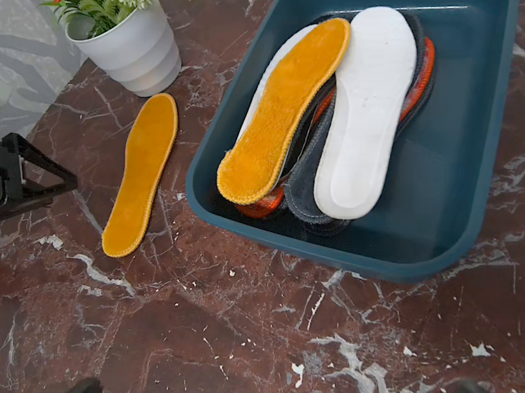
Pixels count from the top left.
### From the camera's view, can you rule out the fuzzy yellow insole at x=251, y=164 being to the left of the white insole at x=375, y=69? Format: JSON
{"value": "no"}

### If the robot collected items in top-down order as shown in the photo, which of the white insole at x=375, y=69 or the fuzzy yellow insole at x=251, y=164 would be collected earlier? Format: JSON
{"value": "the white insole"}

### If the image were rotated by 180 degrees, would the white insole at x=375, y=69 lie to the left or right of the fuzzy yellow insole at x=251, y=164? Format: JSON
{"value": "left"}

